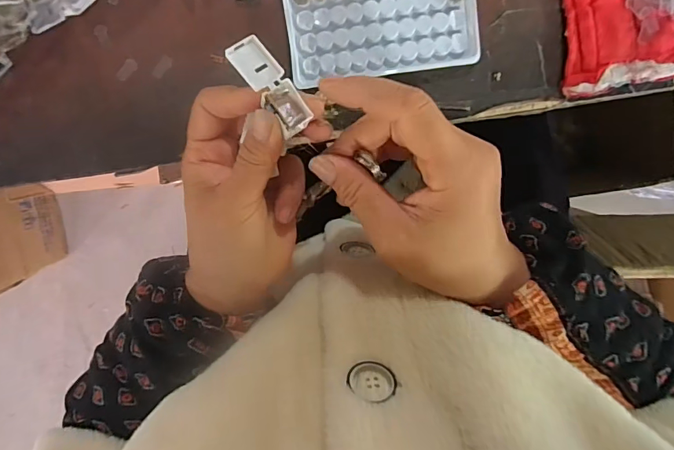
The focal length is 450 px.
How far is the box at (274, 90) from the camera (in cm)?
23.5
